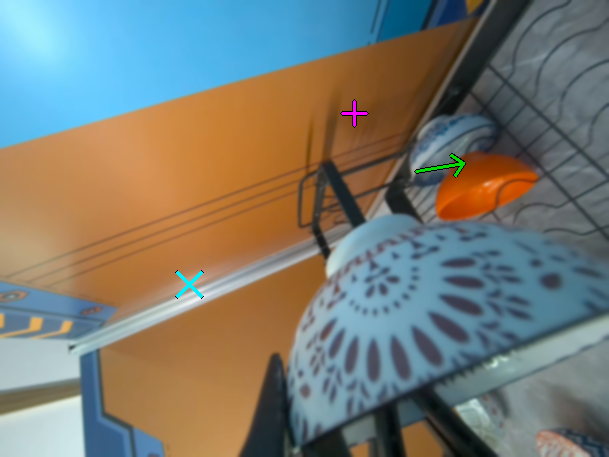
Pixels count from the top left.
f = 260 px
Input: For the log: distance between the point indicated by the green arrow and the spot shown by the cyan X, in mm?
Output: 710
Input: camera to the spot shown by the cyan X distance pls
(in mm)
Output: 735
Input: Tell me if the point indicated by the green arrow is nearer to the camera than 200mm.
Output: no
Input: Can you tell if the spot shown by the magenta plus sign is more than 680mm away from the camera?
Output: no
